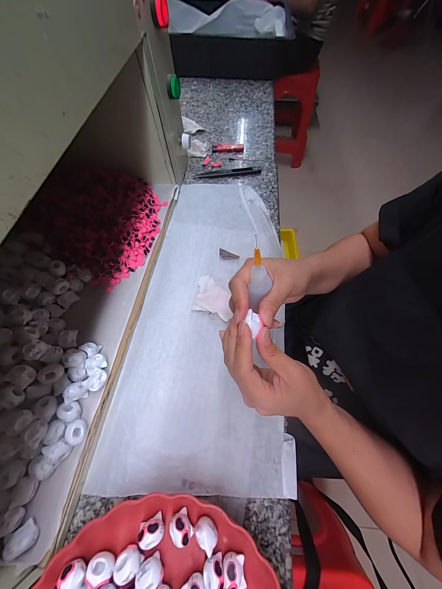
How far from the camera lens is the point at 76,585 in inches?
7.78

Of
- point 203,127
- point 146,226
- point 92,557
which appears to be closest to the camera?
point 92,557

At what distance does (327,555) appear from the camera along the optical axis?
45.1 cm

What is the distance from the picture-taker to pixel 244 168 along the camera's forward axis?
49.4 cm

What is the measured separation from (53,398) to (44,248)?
24.2cm

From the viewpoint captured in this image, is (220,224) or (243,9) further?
(243,9)

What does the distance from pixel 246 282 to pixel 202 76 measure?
3.277ft

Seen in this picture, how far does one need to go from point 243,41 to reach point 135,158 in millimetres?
849

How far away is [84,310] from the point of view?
32.4 centimetres

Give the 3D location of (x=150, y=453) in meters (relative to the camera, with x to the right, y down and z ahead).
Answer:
(-0.086, 0.193, 0.252)

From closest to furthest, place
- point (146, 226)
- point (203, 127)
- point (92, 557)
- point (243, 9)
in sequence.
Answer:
point (92, 557) < point (146, 226) < point (203, 127) < point (243, 9)

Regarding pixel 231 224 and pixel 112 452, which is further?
pixel 231 224

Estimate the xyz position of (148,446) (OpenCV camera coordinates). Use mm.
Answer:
(-89, 187, 254)

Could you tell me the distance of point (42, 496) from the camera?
23.2cm

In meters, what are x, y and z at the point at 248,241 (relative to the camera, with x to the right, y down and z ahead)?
(0.052, -0.100, 0.391)

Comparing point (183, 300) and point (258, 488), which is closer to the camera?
point (258, 488)

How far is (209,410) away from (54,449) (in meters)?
0.18

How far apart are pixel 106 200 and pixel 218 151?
322 millimetres

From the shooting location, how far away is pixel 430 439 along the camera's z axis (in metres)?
0.18

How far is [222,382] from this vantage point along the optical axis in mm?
291

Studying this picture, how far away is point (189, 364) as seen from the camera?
0.30 m

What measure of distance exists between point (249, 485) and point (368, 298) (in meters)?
0.26

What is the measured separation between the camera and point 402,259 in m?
0.23
